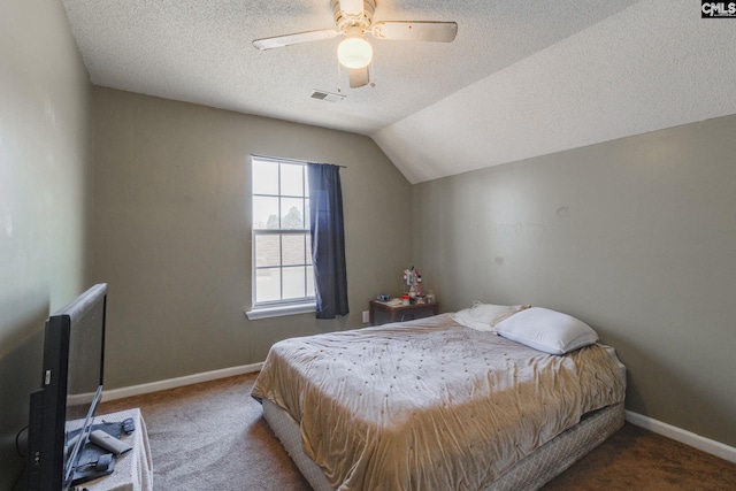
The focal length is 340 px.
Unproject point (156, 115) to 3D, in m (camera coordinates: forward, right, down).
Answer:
(3.04, -1.91, -1.17)

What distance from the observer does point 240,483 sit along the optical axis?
186 cm

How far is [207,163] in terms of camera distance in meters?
3.26

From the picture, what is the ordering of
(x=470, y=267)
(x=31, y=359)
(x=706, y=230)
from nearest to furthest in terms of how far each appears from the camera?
(x=31, y=359), (x=706, y=230), (x=470, y=267)

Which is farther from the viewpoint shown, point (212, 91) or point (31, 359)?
point (212, 91)

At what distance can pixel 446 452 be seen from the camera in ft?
4.60

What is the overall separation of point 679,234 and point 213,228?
12.3 ft

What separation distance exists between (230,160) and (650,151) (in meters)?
3.53

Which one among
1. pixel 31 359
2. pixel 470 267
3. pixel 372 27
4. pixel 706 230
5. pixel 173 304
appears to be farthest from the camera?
pixel 470 267

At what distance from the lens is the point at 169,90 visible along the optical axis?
291cm

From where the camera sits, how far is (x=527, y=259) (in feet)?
10.5

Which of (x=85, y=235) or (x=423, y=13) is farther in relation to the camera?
(x=85, y=235)

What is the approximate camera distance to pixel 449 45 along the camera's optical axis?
2236 mm

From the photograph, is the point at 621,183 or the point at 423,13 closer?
the point at 423,13

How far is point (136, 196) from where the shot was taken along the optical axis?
2949 millimetres

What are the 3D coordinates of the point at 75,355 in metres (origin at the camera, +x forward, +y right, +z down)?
(1.13, -0.99, 0.37)

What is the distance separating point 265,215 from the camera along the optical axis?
3.61 meters

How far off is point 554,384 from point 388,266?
260cm

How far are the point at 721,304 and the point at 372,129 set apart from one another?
10.9ft

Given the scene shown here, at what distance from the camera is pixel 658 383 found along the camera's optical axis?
237 cm

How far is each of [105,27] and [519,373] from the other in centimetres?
330

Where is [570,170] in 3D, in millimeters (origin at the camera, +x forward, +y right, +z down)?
(2877, 1737, -640)

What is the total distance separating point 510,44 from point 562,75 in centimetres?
49
